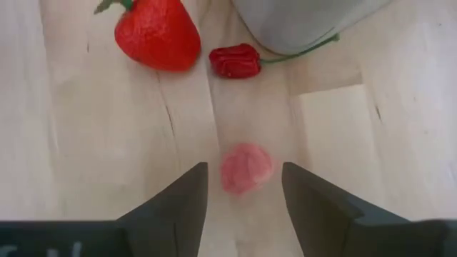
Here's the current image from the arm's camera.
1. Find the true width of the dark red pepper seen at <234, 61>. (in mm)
18 mm
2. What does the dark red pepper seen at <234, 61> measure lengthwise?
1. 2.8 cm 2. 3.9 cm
1
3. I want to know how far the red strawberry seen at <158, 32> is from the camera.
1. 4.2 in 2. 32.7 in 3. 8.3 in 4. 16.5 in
1
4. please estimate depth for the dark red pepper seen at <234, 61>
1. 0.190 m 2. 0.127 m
2
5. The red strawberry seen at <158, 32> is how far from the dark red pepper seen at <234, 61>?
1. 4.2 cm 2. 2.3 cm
1
